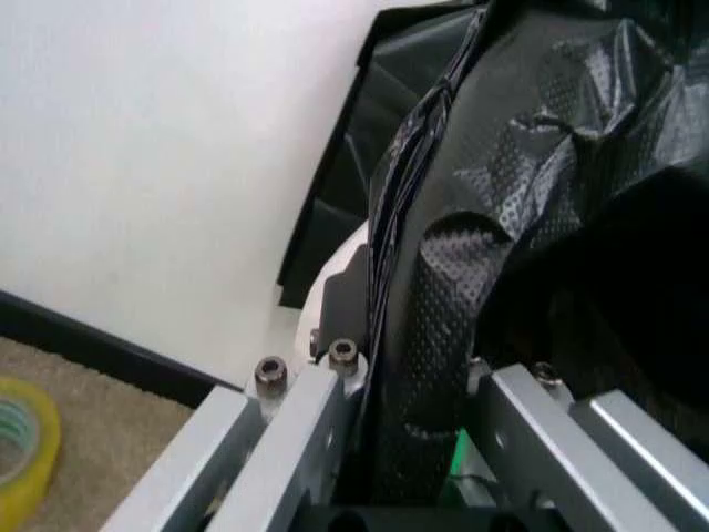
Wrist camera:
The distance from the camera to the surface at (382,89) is 36.3 cm.
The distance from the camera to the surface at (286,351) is 51.3 cm.
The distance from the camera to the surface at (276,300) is 48.2 cm.
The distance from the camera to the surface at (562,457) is 6.3 cm.
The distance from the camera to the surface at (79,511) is 37.8 cm.
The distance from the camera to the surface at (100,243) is 42.3 cm.
